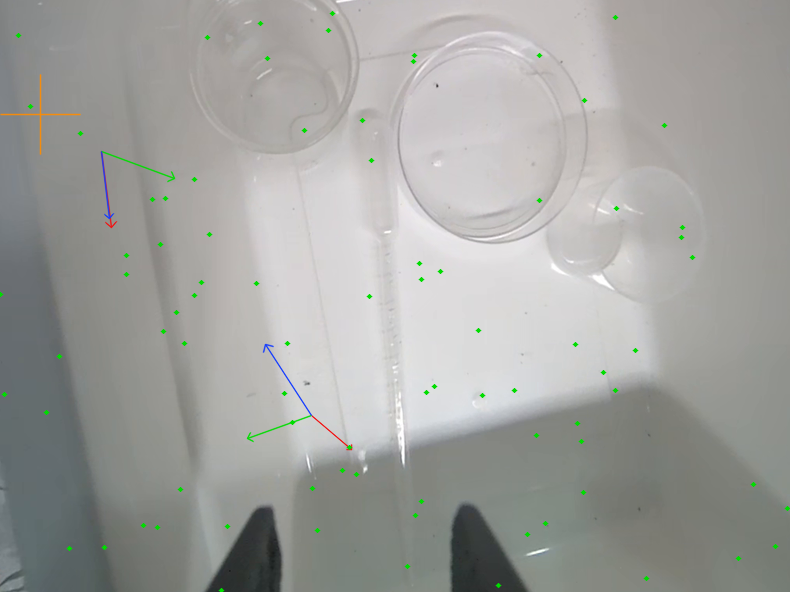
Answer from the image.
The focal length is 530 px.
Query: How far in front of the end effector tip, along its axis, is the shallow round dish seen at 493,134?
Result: Approx. 193 millimetres.
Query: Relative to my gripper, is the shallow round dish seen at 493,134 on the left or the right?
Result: Right.
